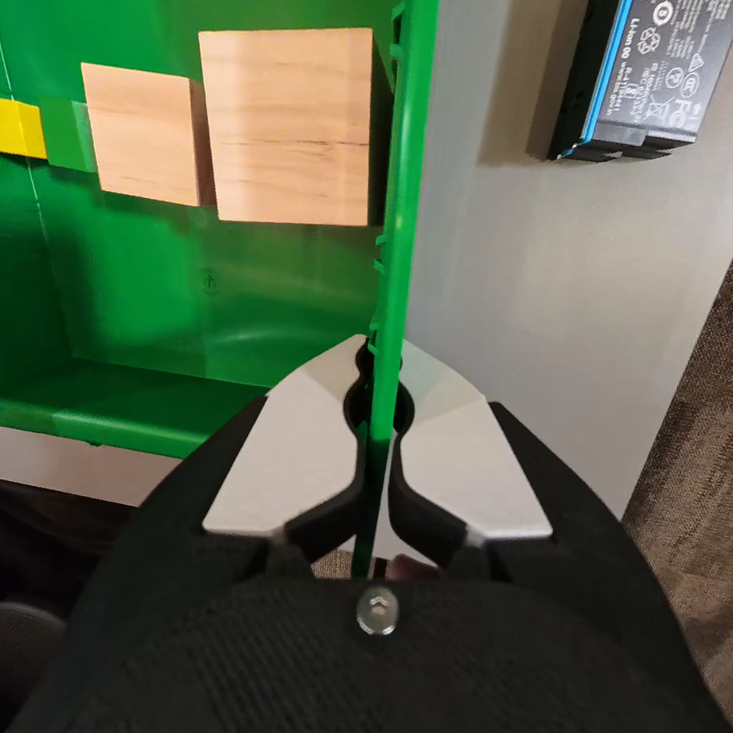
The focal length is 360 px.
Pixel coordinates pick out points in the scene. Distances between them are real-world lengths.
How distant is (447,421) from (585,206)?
0.121m

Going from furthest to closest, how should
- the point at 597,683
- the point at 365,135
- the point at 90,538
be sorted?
the point at 90,538, the point at 365,135, the point at 597,683

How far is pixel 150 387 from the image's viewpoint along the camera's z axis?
0.651ft

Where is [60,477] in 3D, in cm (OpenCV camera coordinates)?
(-21.6, 7.9, 26.7)

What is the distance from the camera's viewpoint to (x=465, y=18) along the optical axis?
0.431 feet

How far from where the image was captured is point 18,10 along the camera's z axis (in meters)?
0.155

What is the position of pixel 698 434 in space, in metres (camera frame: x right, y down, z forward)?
(0.811, 0.164, 0.848)

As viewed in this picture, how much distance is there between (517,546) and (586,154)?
14.2 centimetres

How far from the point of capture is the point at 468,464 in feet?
0.254

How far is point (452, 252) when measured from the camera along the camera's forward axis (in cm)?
16.2

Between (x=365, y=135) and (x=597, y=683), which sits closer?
(x=597, y=683)

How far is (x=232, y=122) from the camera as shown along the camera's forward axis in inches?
4.38

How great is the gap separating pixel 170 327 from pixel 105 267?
0.143 feet

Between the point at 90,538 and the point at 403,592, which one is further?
the point at 90,538

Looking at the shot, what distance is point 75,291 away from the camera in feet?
0.661

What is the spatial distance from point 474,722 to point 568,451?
17.2 cm

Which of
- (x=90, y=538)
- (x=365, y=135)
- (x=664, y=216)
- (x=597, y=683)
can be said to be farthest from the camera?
(x=90, y=538)

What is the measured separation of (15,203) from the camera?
178mm

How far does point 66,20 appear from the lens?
15.3 centimetres

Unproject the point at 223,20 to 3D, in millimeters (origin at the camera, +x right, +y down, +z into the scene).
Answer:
(-56, -137, 143)

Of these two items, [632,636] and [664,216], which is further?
[664,216]

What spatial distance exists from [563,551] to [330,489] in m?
0.043
